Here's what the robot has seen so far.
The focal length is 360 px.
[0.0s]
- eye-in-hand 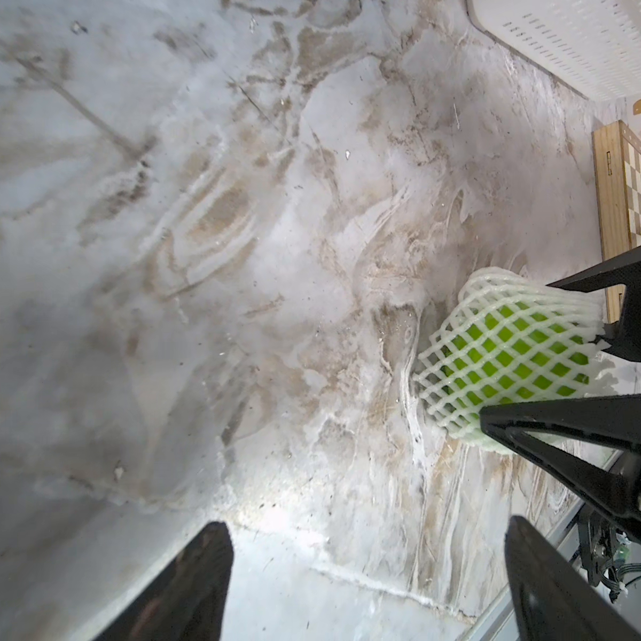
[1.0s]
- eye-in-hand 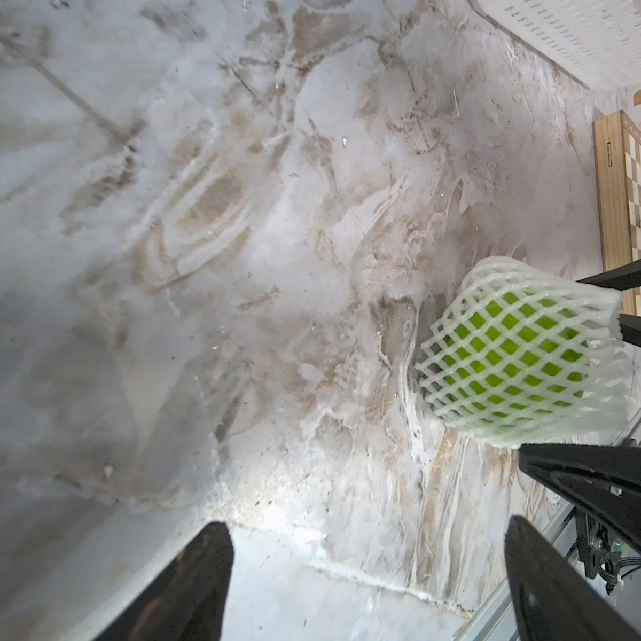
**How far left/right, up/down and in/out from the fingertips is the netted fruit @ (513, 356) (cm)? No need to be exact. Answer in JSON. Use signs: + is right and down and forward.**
{"right_cm": 7, "down_cm": -1, "forward_cm": 8}

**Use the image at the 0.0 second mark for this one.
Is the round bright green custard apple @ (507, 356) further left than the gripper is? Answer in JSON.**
{"estimate": false}

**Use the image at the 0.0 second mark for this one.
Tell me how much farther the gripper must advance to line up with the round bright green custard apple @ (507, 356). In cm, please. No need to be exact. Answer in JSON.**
{"estimate_cm": 9}

